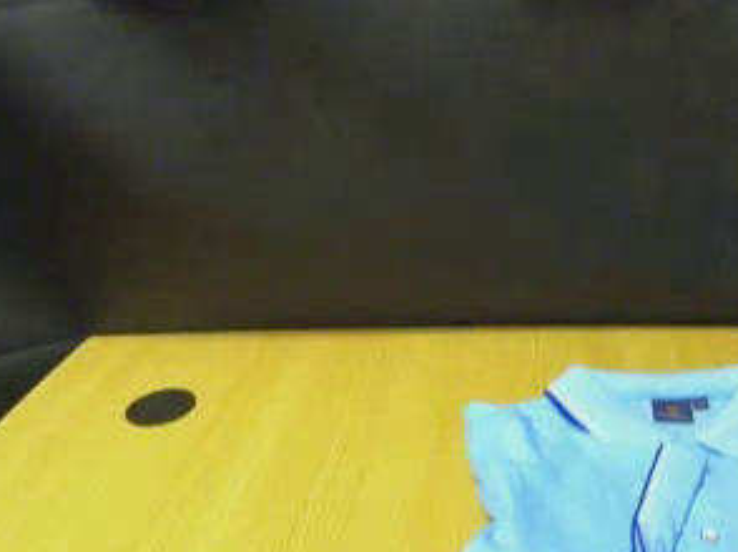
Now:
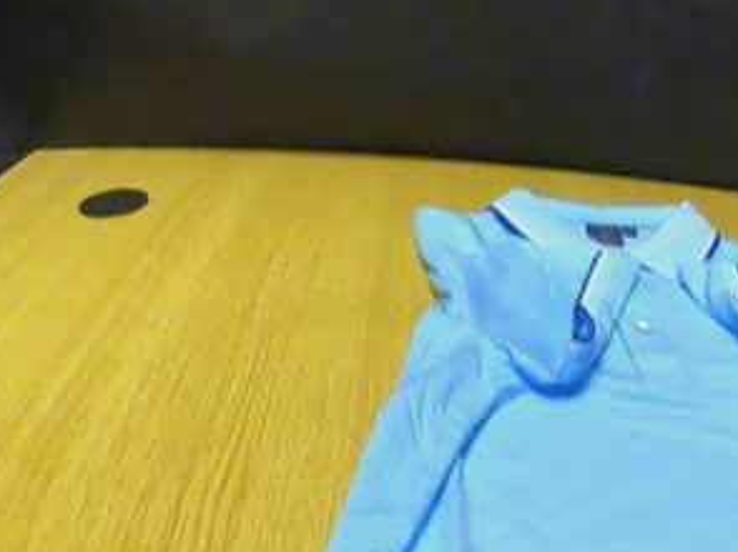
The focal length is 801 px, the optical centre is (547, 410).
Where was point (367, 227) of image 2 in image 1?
[418, 423]
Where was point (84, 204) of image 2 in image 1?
[130, 409]
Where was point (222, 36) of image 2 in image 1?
[249, 211]
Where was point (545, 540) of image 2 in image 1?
out of view
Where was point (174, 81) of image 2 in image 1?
[210, 260]
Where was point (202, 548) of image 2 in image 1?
out of view
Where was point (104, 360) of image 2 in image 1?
out of view
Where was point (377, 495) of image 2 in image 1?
out of view
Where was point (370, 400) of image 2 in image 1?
out of view
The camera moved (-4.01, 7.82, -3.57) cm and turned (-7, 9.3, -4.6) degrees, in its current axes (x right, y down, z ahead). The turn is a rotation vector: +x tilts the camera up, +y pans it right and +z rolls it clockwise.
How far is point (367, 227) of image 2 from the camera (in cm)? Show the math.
In image 1: (418, 423)
Lens distortion: too large to triangulate
Estimated depth ~ 53.1 cm
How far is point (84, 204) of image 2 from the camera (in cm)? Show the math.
In image 1: (130, 409)
Lens distortion: too large to triangulate
Estimated depth ~ 50.7 cm
